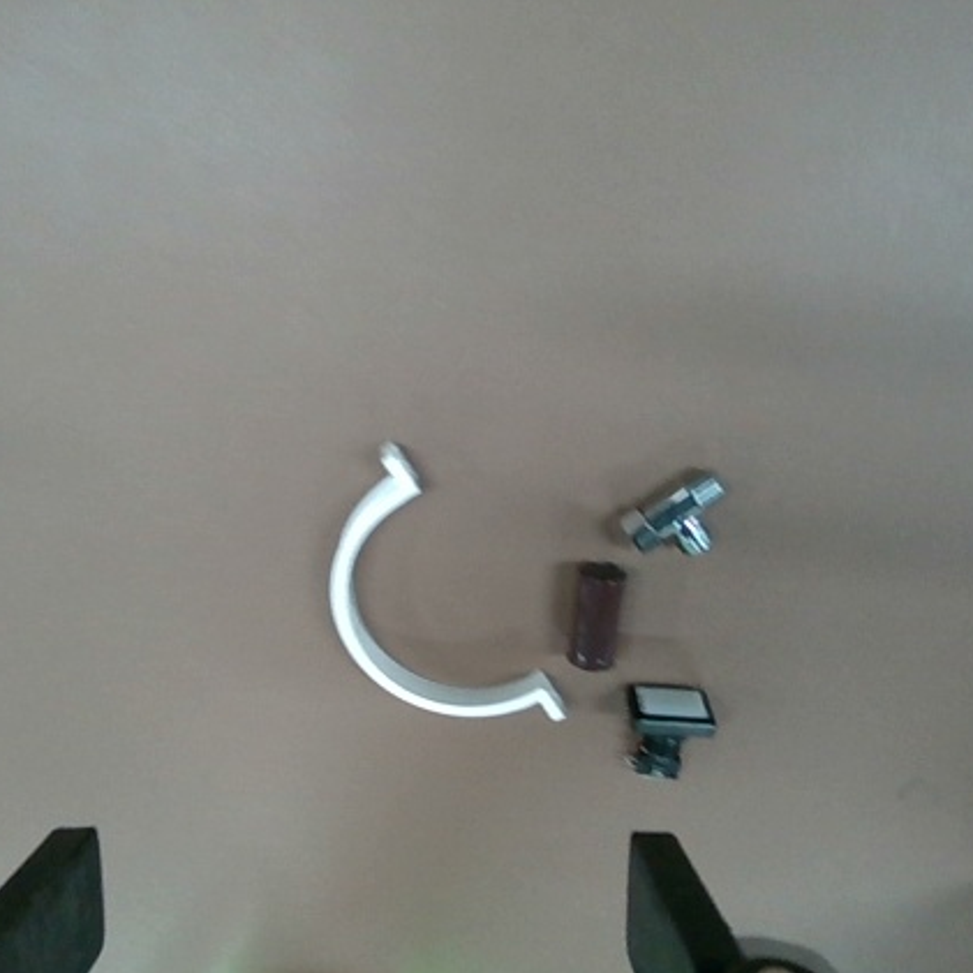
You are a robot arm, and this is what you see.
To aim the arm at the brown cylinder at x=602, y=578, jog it 4.5 in right and 0.4 in up.
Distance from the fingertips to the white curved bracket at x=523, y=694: 15.6 in.
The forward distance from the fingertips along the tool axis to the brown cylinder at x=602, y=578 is 14.1 in.
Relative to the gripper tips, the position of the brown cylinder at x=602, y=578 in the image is higher.
